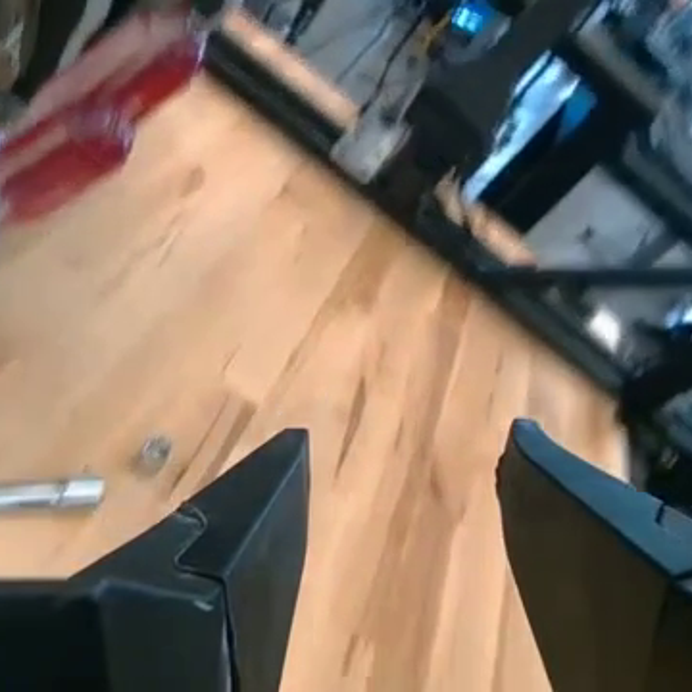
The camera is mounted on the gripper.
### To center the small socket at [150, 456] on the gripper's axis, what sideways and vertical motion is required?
12.4 centimeters left; 12.2 centimeters down

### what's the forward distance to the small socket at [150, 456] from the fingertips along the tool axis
21.7 centimeters

